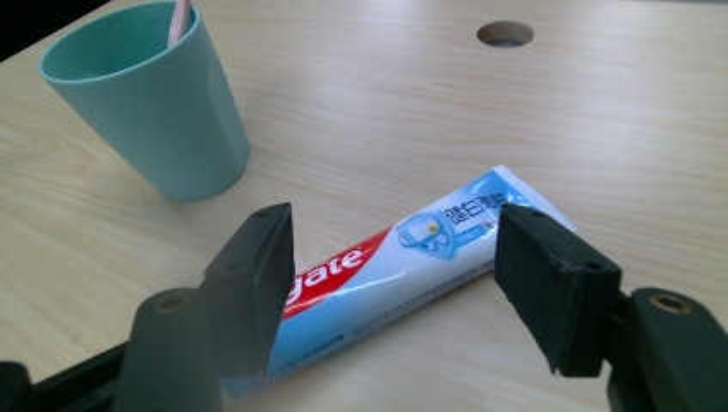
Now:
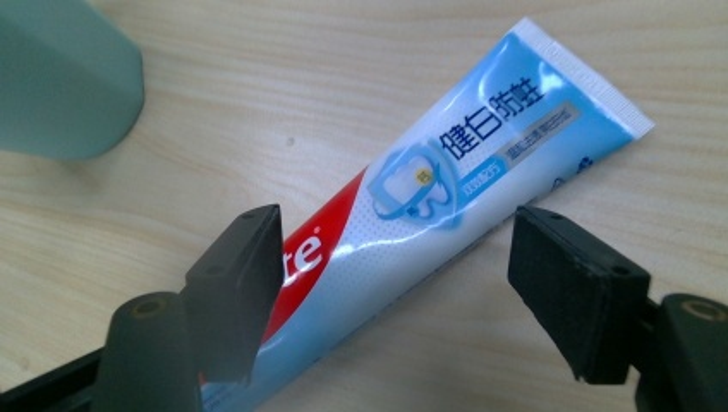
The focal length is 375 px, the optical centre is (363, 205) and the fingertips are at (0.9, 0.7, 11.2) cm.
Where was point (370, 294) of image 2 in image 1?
[389, 291]
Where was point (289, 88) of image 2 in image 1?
[346, 181]
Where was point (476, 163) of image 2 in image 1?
[466, 227]
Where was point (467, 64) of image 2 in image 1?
[464, 182]
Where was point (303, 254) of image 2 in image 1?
[348, 259]
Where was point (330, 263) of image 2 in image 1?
[366, 265]
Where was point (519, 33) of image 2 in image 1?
[497, 171]
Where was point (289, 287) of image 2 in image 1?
[336, 275]
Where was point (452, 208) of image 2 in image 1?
[449, 248]
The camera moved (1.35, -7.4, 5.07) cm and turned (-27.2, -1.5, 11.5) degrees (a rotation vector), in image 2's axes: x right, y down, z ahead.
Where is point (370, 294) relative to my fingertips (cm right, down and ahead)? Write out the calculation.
In image 1: (389, 291)
Lens distortion: small
With the camera's turn undone = (389, 291) rotated by (27.2, 1.5, -11.5) degrees = (398, 103)
Disparity in y = 103 - 294 = -191 px
Pixels from centre = 103 - 205 = -102 px
Depth = (focal length * move down - pixels from centre * move ahead) / disparity = (375 * (-7.4) - (-102) * 5.07) / (-191) = (-2775 - (-517.14)) / (-191) = -2257.86 / (-191) = 11.8 cm
Right of the camera = (x - centre x) * depth / focal length = (370 - 363) * 11.8 / 375 = 0.2 cm
Down from the camera = (y - centre y) * depth / focal length = (294 - 205) * 11.8 / 375 = 2.8 cm
From the fingertips = (right, down, depth) - fingertips = (0.2, 2.8, 11.8) - (0.9, 0.7, 11.2) = (-0.7, 2.1, 0.6) cm
Between the fingers? no
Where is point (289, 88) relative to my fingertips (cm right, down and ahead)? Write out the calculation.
In image 1: (346, 181)
Lens distortion: small
With the camera's turn undone = (346, 181) rotated by (27.2, 1.5, -11.5) degrees = (329, -14)
Disparity in y = -14 - 88 = -102 px
Pixels from centre = -14 - 205 = -219 px
Depth = (focal length * move down - pixels from centre * move ahead) / disparity = (375 * (-7.4) - (-219) * 5.07) / (-102) = (-2775 - (-1110.33)) / (-102) = -1664.67 / (-102) = 16.3 cm
Right of the camera = (x - centre x) * depth / focal length = (289 - 363) * 16.3 / 375 = -3.2 cm
Down from the camera = (y - centre y) * depth / focal length = (88 - 205) * 16.3 / 375 = -5.1 cm
From the fingertips = (right, down, depth) - fingertips = (-3.2, -5.1, 16.3) - (0.9, 0.7, 11.2) = (-4.1, -5.8, 5.1) cm
Between the fingers? no
